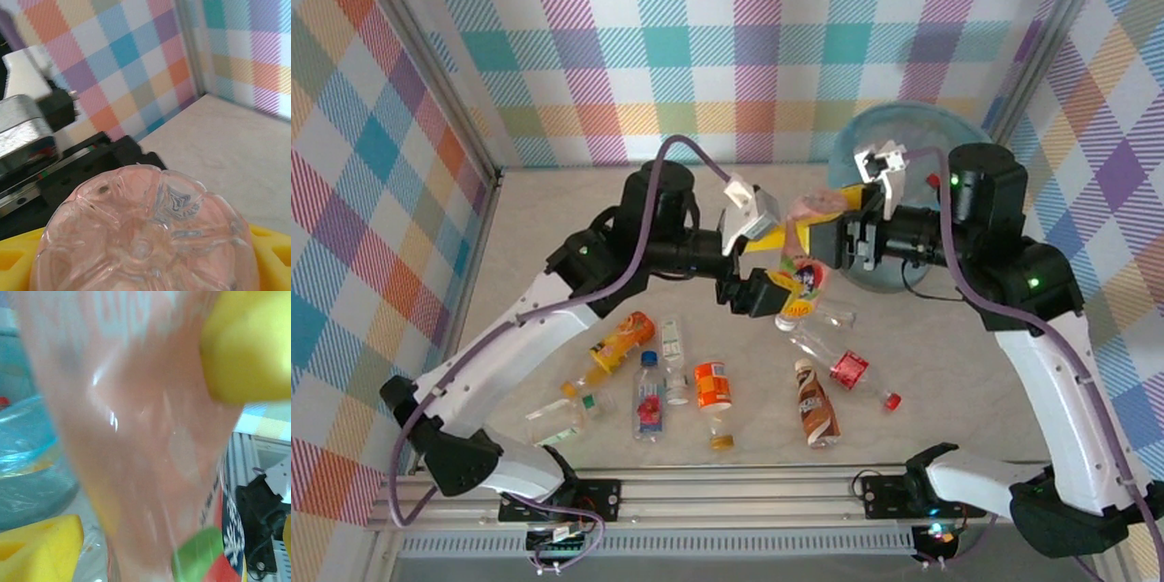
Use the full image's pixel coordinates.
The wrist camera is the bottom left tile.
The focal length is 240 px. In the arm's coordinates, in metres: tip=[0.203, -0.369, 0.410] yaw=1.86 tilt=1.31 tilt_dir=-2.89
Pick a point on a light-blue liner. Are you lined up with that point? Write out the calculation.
Light-blue liner: at (21, 466)
Spot straight below the gripper: (183, 527)
Offset right in the image ≈ -0.186 m
Offset up in the image ≈ 0.160 m
Image right, in the arm's axes = (cos(yaw), sin(yaw)) = (cos(1.86), sin(1.86)) = (-0.285, 0.958)
Image up, in the arm's axes = (-sin(yaw), cos(yaw)) = (-0.958, -0.285)
Move = offset right × image right + offset up × image up = -0.186 × (-0.285, 0.958) + 0.160 × (-0.958, -0.285) = (-0.100, -0.224) m
Target = tip + move = (0.203, -0.369) + (-0.100, -0.224) = (0.103, -0.593) m
Length of the move = √((-0.100)² + (-0.224)²) = 0.245 m
Lined up (within 0.02 m)? 0.245 ≥ 0.02, so no
